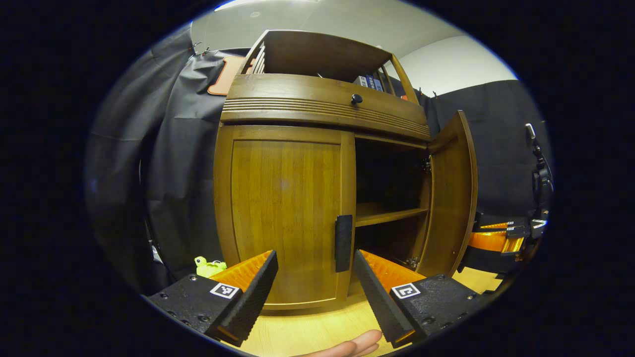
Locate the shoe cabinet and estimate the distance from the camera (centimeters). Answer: x=322, y=106, 28.8 cm
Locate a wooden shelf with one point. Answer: x=390, y=214
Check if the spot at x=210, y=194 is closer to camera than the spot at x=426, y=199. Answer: No
